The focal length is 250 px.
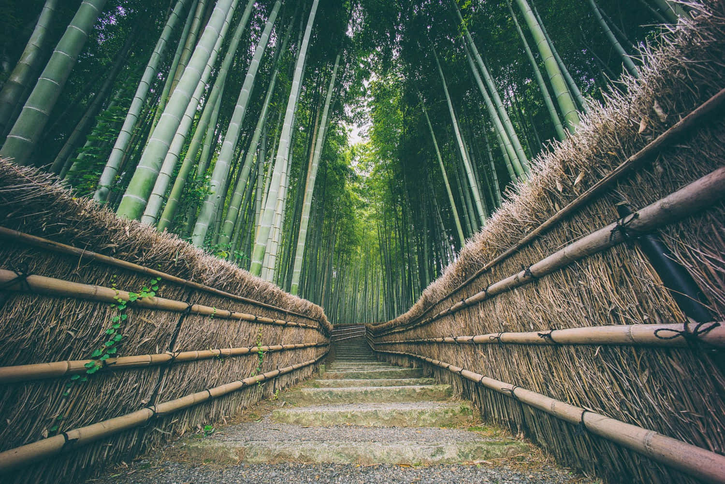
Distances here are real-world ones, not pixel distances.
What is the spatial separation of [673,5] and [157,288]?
4.55 m

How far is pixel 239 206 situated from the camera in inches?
149

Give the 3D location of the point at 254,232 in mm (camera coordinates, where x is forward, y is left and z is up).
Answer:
(7891, 3435, 300)

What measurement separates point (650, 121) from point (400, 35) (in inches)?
261

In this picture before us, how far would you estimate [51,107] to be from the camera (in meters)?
1.66

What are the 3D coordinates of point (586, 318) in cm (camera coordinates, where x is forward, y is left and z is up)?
(112, -101, -34)

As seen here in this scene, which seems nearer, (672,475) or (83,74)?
(672,475)

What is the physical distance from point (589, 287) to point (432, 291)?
78.5 inches

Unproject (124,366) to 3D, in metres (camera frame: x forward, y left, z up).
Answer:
(1.27, 1.22, -0.64)

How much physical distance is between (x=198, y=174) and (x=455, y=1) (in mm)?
4820

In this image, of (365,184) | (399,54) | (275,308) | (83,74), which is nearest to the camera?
(275,308)

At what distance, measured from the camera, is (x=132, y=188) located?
1.82 m

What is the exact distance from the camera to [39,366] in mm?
993

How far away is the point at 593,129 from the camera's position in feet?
3.45

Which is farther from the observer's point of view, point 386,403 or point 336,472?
point 386,403

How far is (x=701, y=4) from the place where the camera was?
651 millimetres

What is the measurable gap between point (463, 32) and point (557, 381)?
4.68 meters

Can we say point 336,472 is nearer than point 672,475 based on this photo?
No

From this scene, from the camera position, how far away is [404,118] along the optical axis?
271 inches

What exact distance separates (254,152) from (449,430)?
4.30 m

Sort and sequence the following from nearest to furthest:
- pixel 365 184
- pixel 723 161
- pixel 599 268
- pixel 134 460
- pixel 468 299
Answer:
pixel 723 161
pixel 599 268
pixel 134 460
pixel 468 299
pixel 365 184

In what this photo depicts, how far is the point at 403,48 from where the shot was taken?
19.2ft

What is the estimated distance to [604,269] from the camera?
104 cm
